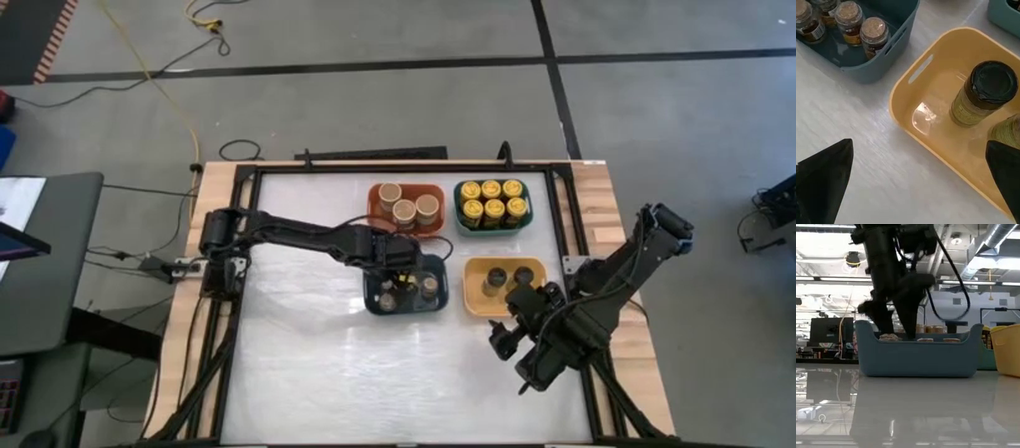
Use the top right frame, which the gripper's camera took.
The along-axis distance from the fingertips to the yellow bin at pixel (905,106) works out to 15.4 cm.
